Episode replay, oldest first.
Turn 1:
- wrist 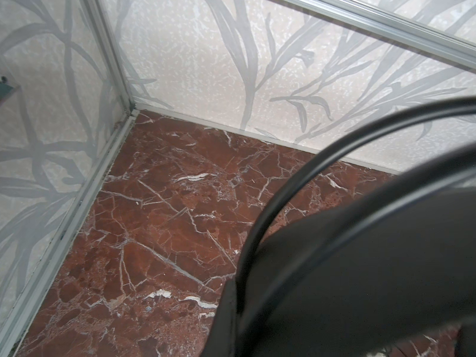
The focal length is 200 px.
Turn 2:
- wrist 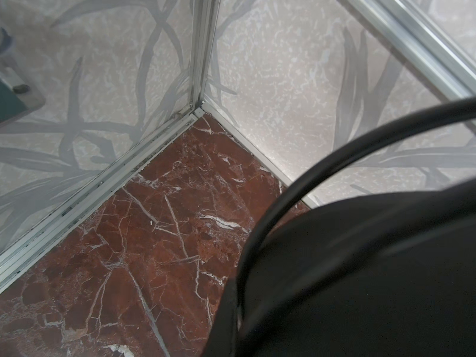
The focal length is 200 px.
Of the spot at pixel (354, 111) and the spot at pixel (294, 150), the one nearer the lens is the spot at pixel (354, 111).
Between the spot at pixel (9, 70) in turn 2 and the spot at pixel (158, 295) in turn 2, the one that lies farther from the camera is the spot at pixel (158, 295) in turn 2.
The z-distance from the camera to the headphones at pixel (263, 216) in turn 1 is 8.5 centimeters.
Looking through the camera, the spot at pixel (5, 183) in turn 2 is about 31.7 centimeters away.
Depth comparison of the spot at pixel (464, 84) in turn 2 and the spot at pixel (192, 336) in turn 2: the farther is the spot at pixel (192, 336) in turn 2.
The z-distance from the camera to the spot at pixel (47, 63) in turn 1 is 40.2 centimeters.
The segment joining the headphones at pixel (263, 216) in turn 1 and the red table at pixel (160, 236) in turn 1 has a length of 47.6 centimeters.
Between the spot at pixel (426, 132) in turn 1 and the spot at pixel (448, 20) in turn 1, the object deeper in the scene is the spot at pixel (426, 132) in turn 1.
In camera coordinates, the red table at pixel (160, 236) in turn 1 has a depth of 50.1 centimeters.
